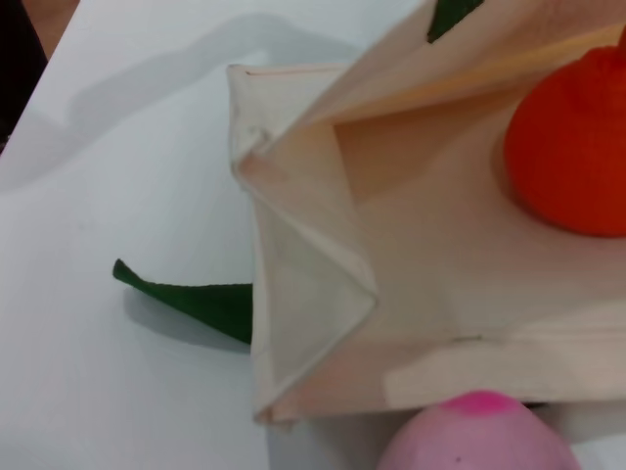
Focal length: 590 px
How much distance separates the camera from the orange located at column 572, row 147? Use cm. Approx. 27.0 cm.
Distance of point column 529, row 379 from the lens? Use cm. Approx. 24.5 cm.
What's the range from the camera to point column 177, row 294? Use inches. Approx. 11.6 in.
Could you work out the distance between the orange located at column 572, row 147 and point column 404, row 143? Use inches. Approx. 3.7 in.
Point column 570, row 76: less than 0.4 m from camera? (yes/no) Yes.
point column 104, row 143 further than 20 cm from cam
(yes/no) Yes.
